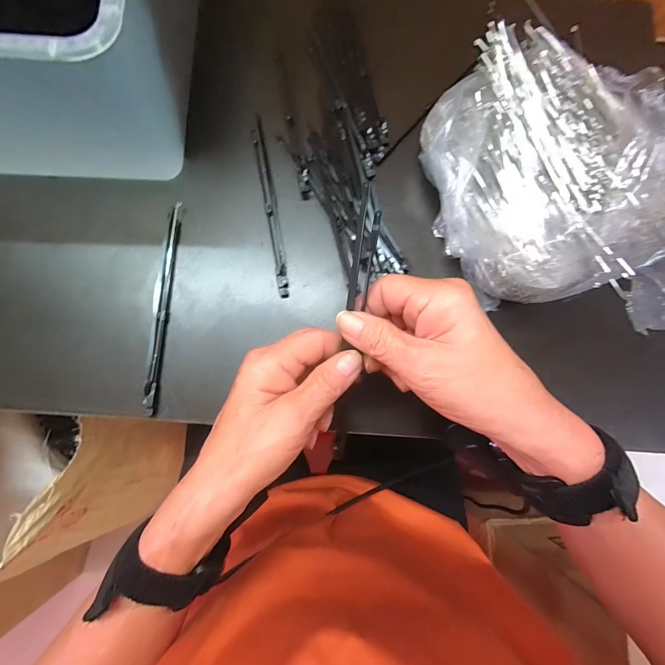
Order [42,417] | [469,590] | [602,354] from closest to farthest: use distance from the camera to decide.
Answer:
[469,590] → [602,354] → [42,417]

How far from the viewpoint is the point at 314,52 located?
33.2cm

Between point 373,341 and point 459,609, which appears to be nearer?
point 373,341

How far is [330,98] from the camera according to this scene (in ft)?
1.059

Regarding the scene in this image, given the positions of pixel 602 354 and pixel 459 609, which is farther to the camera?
pixel 602 354

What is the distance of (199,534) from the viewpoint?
0.569 feet

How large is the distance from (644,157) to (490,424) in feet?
0.838

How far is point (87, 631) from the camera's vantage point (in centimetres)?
17.4

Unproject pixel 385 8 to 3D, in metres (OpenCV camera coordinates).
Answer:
(0.058, -0.359, 0.349)

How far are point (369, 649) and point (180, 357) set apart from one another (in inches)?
9.62

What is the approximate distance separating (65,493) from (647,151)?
0.669m

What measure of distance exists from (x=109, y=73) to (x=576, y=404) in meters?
0.509

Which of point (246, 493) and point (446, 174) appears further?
point (446, 174)

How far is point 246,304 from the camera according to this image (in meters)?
0.286

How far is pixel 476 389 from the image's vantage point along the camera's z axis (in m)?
0.157

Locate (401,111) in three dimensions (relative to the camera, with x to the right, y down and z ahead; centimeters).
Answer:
(7.0, -22.3, 31.8)

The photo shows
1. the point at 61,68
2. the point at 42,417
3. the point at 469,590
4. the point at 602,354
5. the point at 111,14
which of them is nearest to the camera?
the point at 111,14

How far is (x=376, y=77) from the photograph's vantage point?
0.328 m

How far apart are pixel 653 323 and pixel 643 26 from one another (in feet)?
1.214

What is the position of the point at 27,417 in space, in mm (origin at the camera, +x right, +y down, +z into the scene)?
(-668, 186, 691)

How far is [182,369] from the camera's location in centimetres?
27.8

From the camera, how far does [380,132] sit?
1.038ft

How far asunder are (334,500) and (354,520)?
30mm
